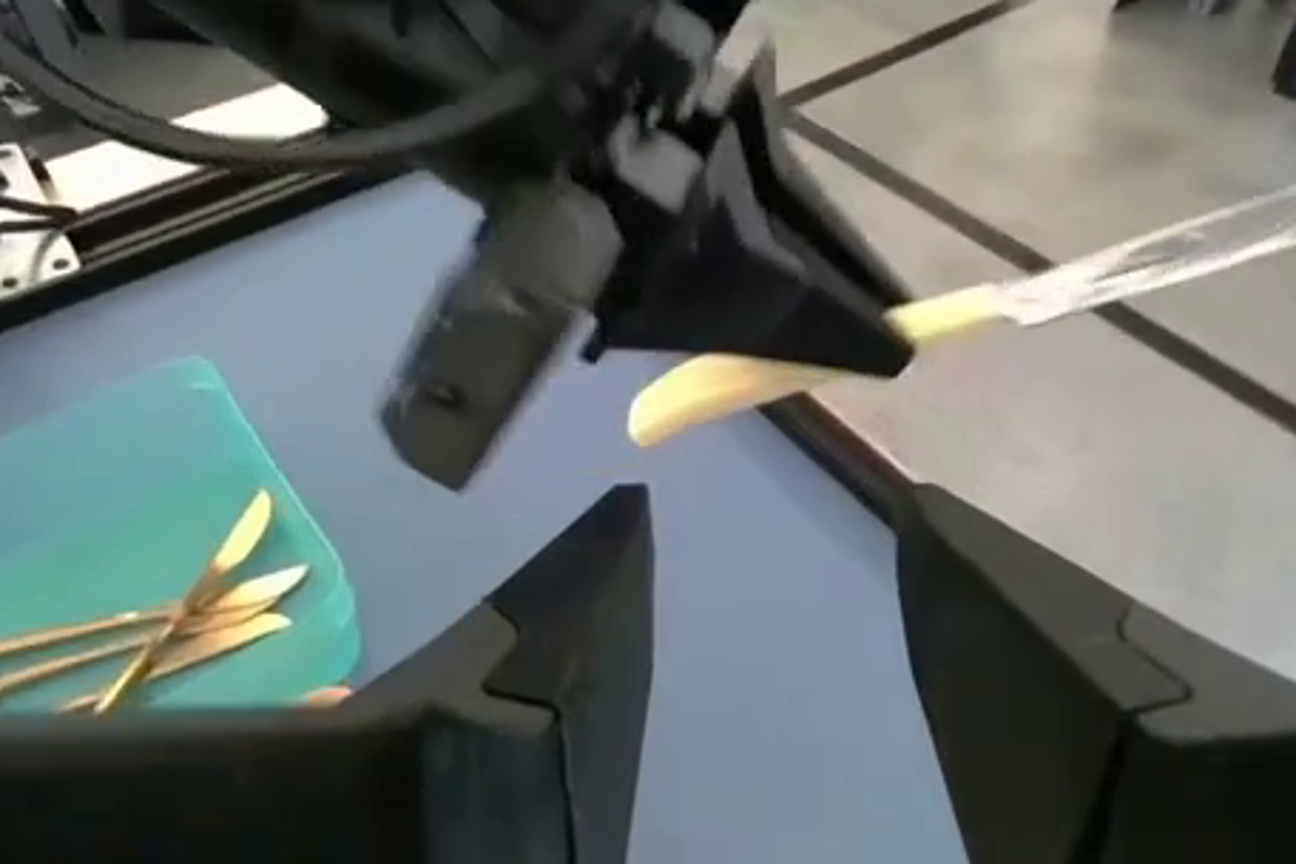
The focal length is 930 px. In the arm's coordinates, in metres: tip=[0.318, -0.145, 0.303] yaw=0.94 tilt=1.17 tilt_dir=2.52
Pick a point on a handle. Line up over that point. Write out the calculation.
Handle: at (720, 385)
Spot straight below the gripper: below the picture
Gap right in the picture ≈ -0.002 m
Gap up in the picture ≈ 0.108 m
Picture right, in the arm's axes = (cos(yaw), sin(yaw)) = (cos(0.94), sin(0.94)) = (0.590, 0.808)
Picture up, in the arm's axes = (-sin(yaw), cos(yaw)) = (-0.808, 0.590)
Move = gap right * picture right + gap up * picture up = -0.002 * (0.590, 0.808) + 0.108 * (-0.808, 0.590) = (-0.088, 0.062) m
New position = tip + move = (0.318, -0.145) + (-0.088, 0.062) = (0.230, -0.083) m
Length of the move = sqrt((-0.088)^2 + 0.062^2) = 0.108 m
Lined up to begin with (within 0.02 m)? 0.108 >= 0.02, so no
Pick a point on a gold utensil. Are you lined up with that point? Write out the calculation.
Gold utensil: at (240, 544)
Spot straight below the gripper: below the picture
Gap right in the picture ≈ -0.243 m
Gap up in the picture ≈ 0.223 m
Picture right, in the arm's axes = (cos(yaw), sin(yaw)) = (cos(0.94), sin(0.94)) = (0.590, 0.808)
Picture up, in the arm's axes = (-sin(yaw), cos(yaw)) = (-0.808, 0.590)
Move = gap right * picture right + gap up * picture up = -0.243 * (0.590, 0.808) + 0.223 * (-0.808, 0.590) = (-0.324, -0.065) m
New position = tip + move = (0.318, -0.145) + (-0.324, -0.065) = (-0.006, -0.210) m
Length of the move = sqrt((-0.324)^2 + (-0.065)^2) = 0.330 m
Lined up (within 0.02 m)? 0.330 >= 0.02, so no
